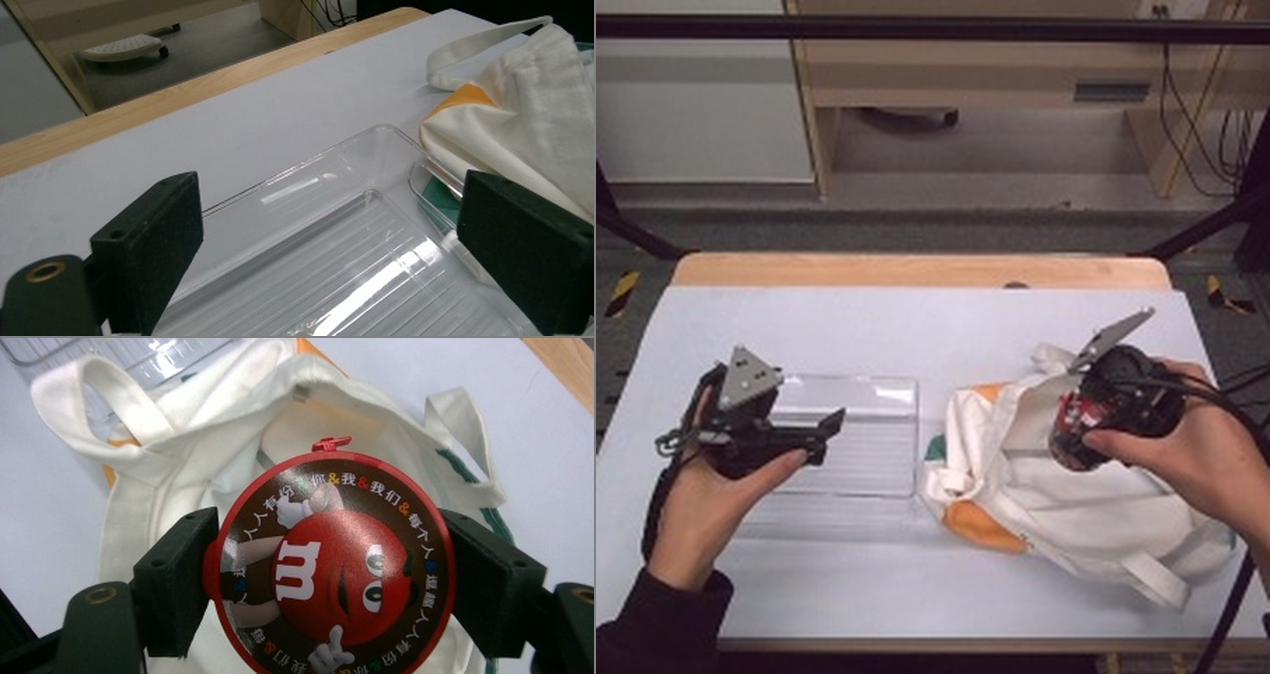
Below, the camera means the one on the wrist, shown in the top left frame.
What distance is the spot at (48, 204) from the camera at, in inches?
The camera is 11.3 inches from the spot at (48, 204).
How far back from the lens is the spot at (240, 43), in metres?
Depth: 1.766 metres.
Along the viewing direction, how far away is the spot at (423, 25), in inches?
Looks like 19.9 inches.
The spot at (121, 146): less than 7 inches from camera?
no
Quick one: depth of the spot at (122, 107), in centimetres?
Roughly 41.9 centimetres from the viewpoint.
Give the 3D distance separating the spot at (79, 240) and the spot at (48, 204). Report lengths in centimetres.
Roughly 6.3 centimetres in a straight line.
